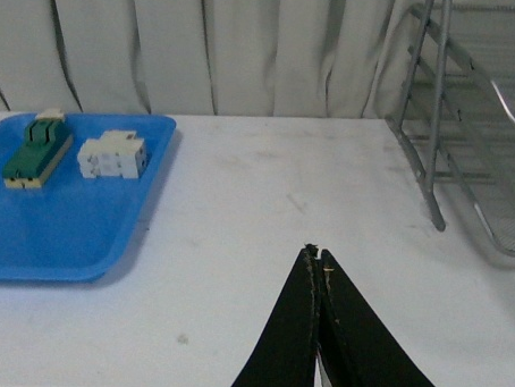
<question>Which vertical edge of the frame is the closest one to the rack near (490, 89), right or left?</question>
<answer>Right</answer>
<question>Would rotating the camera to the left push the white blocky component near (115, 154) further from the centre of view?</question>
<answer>No</answer>
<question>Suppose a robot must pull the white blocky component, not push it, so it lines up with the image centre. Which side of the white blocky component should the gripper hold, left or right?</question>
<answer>Right</answer>
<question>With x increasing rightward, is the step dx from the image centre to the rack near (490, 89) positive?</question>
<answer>Yes</answer>
